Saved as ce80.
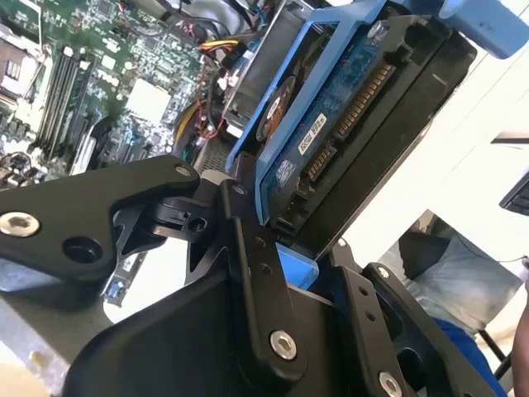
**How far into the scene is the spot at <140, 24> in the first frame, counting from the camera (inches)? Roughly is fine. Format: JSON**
{"estimate_in": 15}

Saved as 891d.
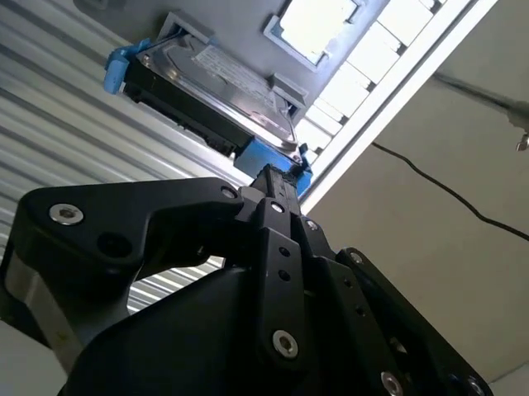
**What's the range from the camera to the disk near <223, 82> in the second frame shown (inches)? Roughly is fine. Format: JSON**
{"estimate_in": 7}

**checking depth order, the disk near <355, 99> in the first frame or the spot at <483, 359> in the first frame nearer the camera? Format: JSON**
{"estimate": "disk near <355, 99> in the first frame"}

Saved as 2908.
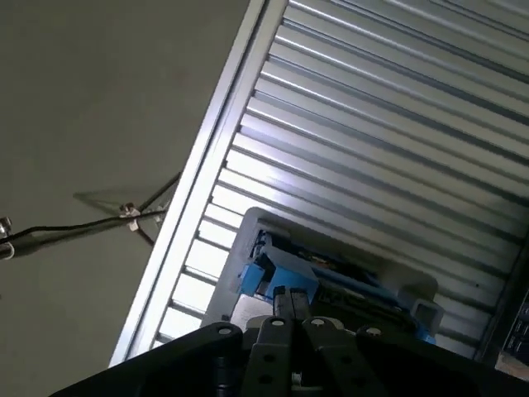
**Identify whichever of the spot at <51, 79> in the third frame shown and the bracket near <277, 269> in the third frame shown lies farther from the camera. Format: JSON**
{"estimate": "spot at <51, 79> in the third frame shown"}

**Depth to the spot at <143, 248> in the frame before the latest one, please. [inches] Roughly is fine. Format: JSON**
{"estimate_in": 3}

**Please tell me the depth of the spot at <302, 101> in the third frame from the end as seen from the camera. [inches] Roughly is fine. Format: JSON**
{"estimate_in": 5}

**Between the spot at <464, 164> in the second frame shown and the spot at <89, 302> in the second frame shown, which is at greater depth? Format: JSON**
{"estimate": "spot at <464, 164> in the second frame shown"}

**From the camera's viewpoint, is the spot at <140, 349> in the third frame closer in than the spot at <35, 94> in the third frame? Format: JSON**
{"estimate": true}

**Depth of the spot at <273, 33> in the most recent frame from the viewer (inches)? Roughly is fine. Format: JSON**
{"estimate_in": 13}

